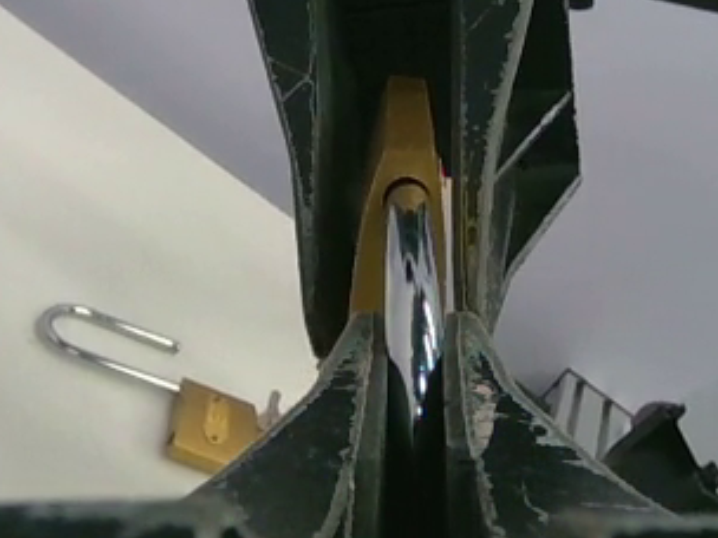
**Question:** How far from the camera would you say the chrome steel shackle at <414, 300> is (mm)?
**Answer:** About 130 millimeters.

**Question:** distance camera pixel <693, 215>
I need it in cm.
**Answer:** 74.3 centimeters, roughly.

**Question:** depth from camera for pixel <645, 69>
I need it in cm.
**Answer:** It's roughly 71.6 centimeters from the lens.

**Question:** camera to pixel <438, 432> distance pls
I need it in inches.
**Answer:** About 4.6 inches from the camera.

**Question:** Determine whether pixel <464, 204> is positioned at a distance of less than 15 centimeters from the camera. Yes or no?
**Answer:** no

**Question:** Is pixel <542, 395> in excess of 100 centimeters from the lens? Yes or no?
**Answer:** no

